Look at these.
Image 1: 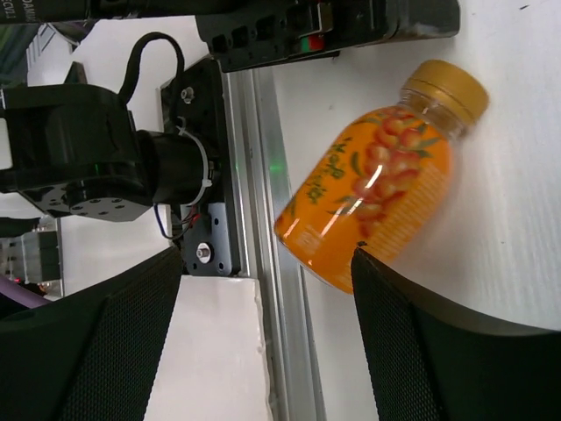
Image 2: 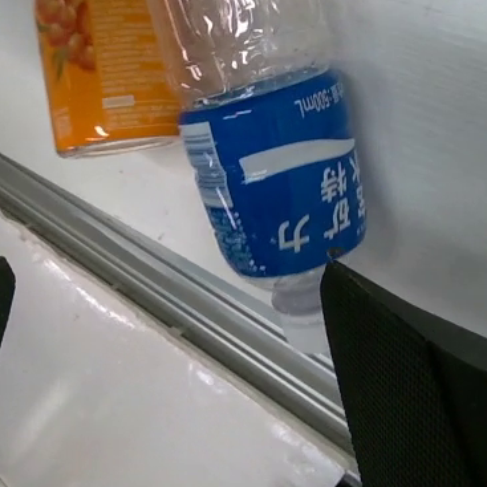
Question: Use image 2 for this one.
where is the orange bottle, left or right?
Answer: Left.

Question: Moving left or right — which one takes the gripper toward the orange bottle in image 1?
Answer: Right.

